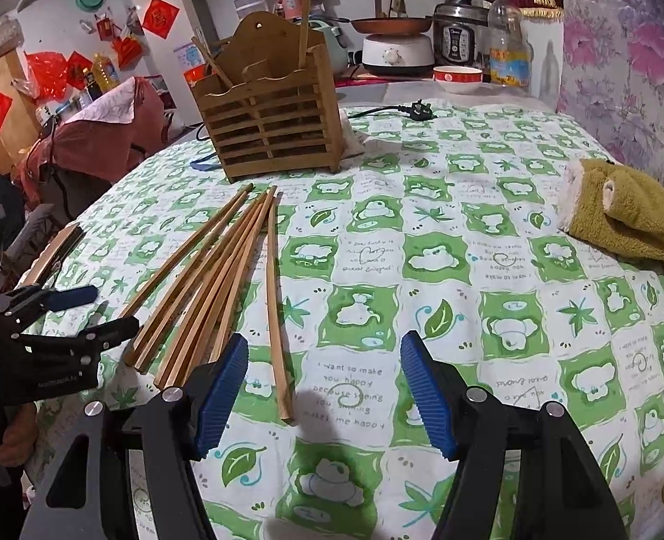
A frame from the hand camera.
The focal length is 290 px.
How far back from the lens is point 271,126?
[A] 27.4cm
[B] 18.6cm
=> A
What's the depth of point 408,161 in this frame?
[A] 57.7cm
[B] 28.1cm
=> B
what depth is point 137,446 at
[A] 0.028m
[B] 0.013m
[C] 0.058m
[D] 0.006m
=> C
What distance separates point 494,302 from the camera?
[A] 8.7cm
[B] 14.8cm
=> B
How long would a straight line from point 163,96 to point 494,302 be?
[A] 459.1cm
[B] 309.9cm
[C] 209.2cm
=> B
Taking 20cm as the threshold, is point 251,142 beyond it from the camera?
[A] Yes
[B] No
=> A
